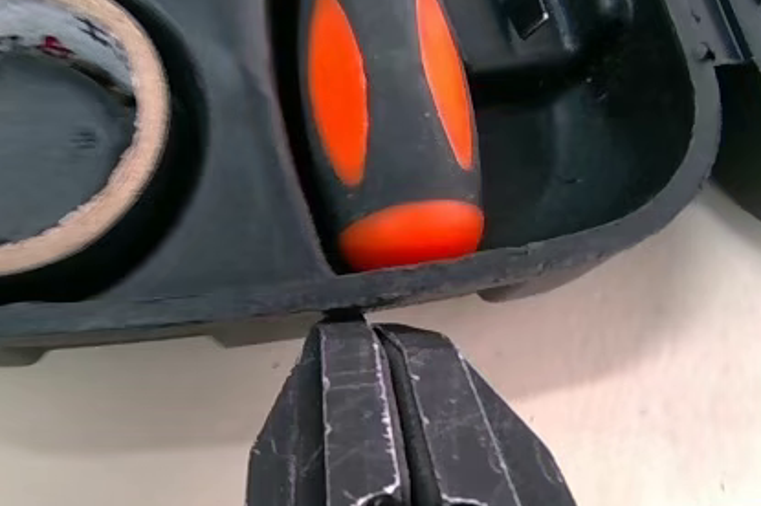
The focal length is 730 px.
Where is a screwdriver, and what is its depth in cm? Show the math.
Location: (386, 85)
Endpoints: (301, 81), (459, 58)
Size in pixels = sqrt((459 - 301)^2 + (81 - 58)^2) = 160 px
Real size: about 2.5 cm
Depth = focal length * real size / size in pixels = 730 * 2.5 / 160 = 11.4 cm
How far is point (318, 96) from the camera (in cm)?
11.7
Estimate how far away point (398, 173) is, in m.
0.111
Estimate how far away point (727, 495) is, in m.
0.121
